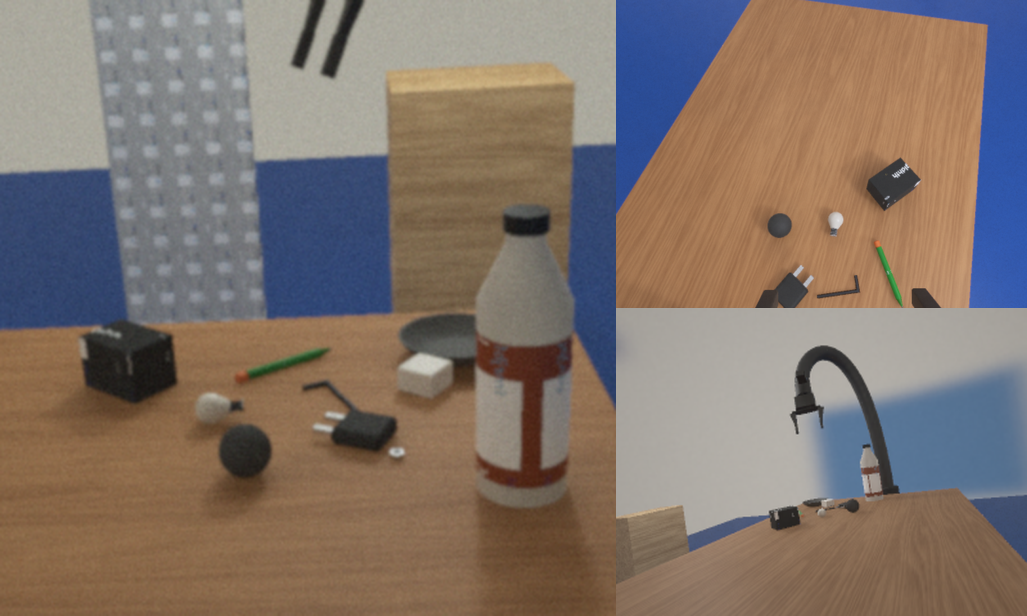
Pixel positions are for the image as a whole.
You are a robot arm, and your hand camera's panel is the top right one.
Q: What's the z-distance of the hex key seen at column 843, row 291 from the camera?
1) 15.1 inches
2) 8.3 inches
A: 1
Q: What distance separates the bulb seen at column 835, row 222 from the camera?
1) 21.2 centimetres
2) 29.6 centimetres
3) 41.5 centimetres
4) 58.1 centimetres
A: 3
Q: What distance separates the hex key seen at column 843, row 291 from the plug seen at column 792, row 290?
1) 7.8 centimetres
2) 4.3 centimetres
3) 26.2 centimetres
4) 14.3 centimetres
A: 1
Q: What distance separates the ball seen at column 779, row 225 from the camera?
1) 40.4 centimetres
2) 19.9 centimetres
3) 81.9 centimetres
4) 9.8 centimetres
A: 1
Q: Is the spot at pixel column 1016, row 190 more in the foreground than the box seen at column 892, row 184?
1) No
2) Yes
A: 1
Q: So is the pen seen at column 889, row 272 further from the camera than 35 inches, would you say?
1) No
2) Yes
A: 1
